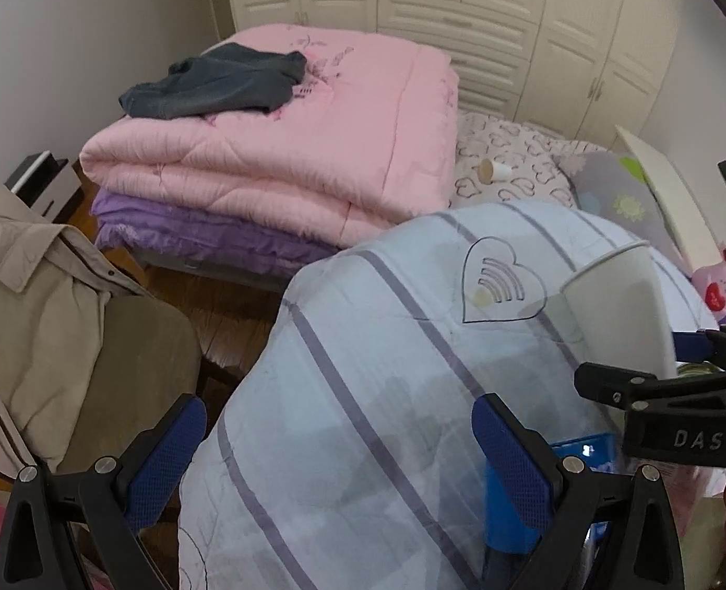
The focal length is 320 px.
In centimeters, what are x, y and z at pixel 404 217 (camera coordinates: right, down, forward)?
(7.5, -13.9, 56.8)

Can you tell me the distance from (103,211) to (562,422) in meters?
1.086

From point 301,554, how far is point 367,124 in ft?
2.230

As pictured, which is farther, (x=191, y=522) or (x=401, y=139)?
(x=401, y=139)

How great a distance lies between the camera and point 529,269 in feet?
0.650

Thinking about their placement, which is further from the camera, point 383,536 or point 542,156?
point 542,156

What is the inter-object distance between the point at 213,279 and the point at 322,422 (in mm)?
1033

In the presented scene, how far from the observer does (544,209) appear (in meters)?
0.234

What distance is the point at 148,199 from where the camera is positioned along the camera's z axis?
0.652 meters

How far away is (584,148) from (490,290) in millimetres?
1337

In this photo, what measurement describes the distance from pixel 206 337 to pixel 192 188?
0.522 m

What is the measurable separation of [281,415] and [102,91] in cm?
271.2

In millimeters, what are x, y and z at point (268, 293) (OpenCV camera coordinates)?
(-309, -5, 1025)

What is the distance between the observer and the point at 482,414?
9.9cm

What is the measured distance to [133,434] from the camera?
1.231ft

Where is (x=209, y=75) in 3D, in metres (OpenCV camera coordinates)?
(-0.355, -0.534, 0.575)

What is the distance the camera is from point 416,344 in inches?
6.74

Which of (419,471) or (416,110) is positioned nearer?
(419,471)

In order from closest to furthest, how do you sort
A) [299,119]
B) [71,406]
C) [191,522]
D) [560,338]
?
[191,522] → [560,338] → [71,406] → [299,119]

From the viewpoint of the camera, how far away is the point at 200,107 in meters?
0.544

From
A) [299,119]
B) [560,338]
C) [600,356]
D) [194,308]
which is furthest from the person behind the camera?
[194,308]

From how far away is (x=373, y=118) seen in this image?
614 mm

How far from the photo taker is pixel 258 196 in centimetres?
59.2
